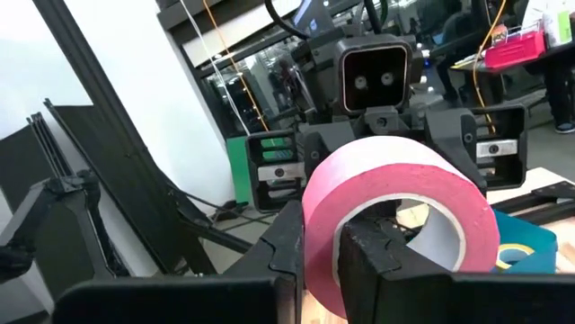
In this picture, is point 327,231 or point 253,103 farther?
point 253,103

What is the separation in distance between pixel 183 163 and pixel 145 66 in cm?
113.1

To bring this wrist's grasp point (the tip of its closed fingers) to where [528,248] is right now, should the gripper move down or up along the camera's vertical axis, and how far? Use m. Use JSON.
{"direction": "down", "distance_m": 0.110}

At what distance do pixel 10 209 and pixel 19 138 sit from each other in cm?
58.5

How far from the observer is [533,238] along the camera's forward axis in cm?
43.0

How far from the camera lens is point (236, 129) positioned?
3.680 meters

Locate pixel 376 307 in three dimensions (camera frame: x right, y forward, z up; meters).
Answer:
(0.018, 0.063, -0.031)

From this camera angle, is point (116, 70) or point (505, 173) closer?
point (505, 173)

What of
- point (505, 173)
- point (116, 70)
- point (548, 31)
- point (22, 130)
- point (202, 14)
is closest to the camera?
point (505, 173)

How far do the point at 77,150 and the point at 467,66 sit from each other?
327.2cm

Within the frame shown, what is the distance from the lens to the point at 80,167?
2.361 metres

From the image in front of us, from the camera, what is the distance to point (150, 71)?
315.9 centimetres

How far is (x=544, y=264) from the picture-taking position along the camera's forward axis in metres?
0.397

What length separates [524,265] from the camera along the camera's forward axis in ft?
1.263

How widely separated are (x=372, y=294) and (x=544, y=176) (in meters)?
0.767

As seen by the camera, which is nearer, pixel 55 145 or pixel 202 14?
pixel 55 145

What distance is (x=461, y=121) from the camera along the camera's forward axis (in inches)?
6.99

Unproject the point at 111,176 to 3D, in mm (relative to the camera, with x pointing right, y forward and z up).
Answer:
(-1563, 2493, -124)

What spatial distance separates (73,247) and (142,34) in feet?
7.266

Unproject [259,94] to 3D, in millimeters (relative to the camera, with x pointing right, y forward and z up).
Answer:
(-412, 3570, 838)

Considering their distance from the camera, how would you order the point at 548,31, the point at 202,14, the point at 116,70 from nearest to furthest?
the point at 548,31, the point at 116,70, the point at 202,14

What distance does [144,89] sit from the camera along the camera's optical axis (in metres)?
3.125

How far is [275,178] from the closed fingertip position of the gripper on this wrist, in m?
0.096

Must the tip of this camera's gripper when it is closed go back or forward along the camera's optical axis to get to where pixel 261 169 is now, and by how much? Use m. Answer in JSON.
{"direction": "forward", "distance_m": 0.092}

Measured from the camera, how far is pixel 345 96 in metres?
0.210

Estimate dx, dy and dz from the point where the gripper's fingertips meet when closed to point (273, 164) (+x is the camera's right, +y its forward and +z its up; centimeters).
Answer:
(-2.4, 9.8, 1.7)

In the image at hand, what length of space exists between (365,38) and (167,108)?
135.34 inches
